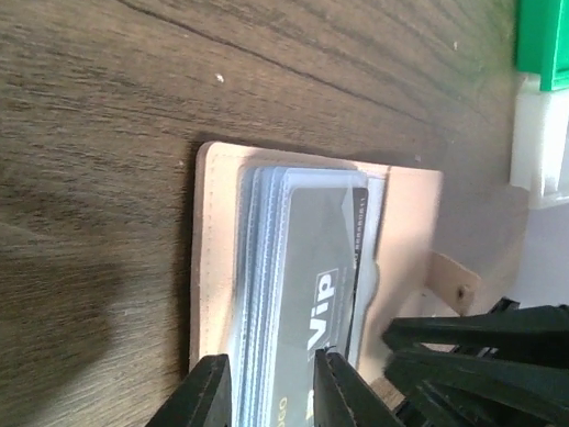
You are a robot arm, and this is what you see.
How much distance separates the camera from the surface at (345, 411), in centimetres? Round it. The surface at (345, 411) lies at roughly 7 centimetres from the camera.
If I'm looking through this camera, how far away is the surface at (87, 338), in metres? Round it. The camera sees the surface at (87, 338) at a depth of 0.09 metres.
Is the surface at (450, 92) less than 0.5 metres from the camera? Yes
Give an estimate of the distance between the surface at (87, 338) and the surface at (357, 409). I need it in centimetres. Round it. Taking depth into account, the surface at (87, 338) and the surface at (357, 409) are 6 centimetres apart.
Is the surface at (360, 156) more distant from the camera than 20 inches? No
